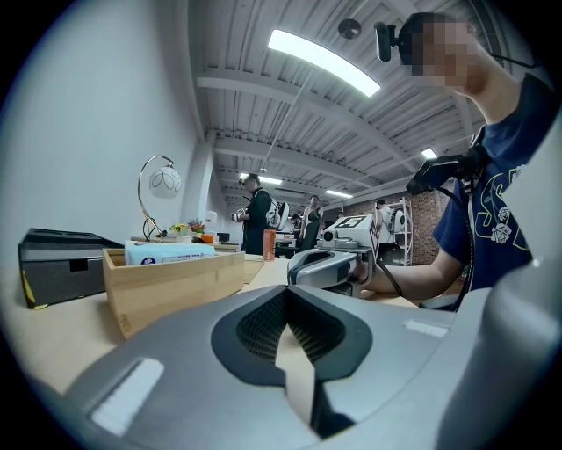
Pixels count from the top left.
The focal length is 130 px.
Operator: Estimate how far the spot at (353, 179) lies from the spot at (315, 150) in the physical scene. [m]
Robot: 1.532m
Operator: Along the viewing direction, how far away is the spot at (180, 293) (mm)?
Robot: 129mm
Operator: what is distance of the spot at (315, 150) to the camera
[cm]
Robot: 296.5cm
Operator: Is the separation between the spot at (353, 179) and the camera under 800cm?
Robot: yes
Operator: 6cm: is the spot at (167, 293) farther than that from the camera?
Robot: yes
